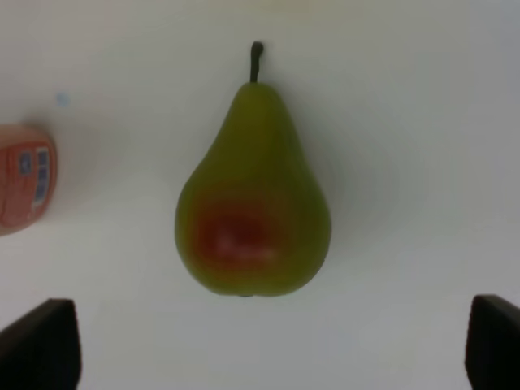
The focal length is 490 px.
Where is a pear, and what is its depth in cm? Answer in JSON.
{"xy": [252, 204], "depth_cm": 19.8}
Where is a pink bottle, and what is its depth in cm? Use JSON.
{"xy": [25, 179], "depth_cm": 23.9}
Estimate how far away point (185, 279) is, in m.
0.27
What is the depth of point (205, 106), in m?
0.26
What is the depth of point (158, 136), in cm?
26.3
